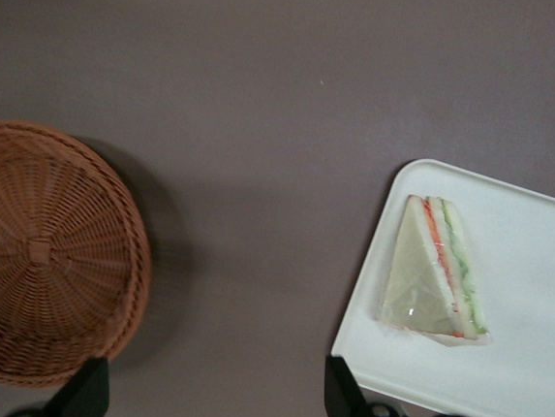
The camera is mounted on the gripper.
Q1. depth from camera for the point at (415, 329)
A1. 39.7 centimetres

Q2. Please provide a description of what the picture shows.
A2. A reddish-brown wicker basket lies on the left of a grey-brown surface, and a sandwich rests on a white tray on the right, with the black tips of a gripper visible at the bottom edge.

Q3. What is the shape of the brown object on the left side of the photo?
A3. It is round.

